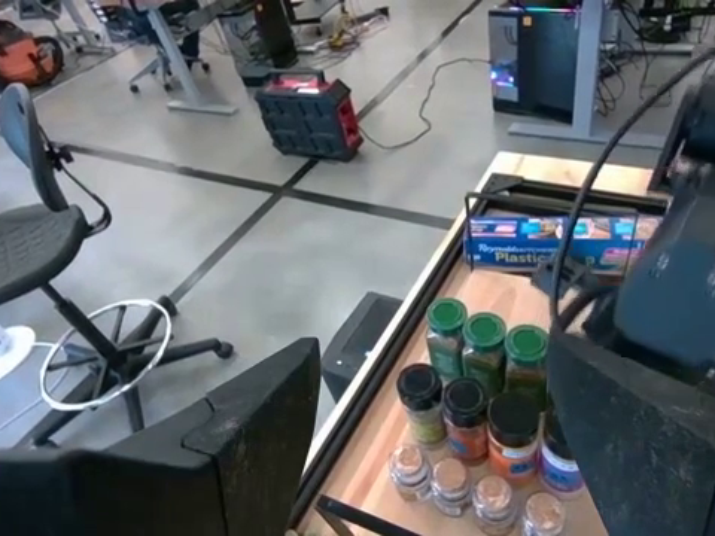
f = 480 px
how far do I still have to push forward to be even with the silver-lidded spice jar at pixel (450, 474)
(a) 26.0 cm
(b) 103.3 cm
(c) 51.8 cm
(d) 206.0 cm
a
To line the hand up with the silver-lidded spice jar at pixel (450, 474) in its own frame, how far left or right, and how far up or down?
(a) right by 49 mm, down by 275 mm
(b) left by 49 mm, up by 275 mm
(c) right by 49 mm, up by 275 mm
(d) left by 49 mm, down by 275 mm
a
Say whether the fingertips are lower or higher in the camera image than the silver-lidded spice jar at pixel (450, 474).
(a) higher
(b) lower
a
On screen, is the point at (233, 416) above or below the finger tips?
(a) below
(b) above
a
